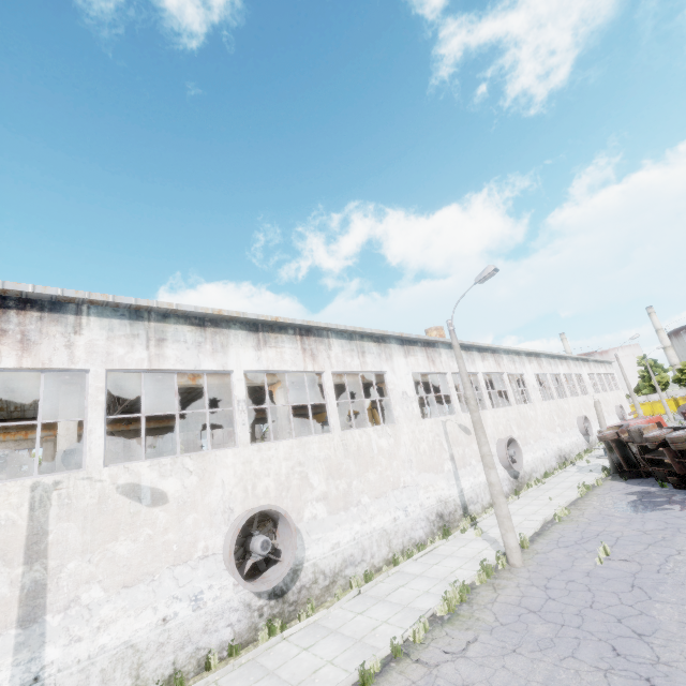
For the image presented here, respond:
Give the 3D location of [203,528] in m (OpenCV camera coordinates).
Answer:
(-4.01, 5.33, 9.83)

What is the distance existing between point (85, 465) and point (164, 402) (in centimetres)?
1737

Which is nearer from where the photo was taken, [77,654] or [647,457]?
[77,654]

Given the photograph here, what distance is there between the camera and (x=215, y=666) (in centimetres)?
883

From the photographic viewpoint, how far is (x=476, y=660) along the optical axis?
24.2 feet

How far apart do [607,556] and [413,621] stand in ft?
22.2

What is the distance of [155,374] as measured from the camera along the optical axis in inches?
513

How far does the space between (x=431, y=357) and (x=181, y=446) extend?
2652cm

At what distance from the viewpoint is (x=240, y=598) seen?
9.88 m

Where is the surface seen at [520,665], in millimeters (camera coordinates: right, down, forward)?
(3634, 6599, 7027)

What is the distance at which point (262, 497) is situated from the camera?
36.8 ft

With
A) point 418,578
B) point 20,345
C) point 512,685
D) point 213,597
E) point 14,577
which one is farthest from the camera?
point 418,578

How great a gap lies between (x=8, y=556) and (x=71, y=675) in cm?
288

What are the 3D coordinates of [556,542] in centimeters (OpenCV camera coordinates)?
(806, 754, 1293)

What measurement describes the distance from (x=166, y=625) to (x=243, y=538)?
2633 mm

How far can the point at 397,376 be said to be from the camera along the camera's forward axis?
17875 millimetres

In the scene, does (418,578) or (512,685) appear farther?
(418,578)

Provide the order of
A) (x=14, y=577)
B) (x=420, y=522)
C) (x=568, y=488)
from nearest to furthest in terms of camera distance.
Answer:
1. (x=14, y=577)
2. (x=420, y=522)
3. (x=568, y=488)

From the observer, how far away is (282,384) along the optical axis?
16.2 metres

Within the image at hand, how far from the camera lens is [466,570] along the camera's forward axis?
11.9 metres

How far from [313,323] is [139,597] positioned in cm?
1016

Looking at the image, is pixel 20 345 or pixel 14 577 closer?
pixel 14 577

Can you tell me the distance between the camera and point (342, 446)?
554 inches
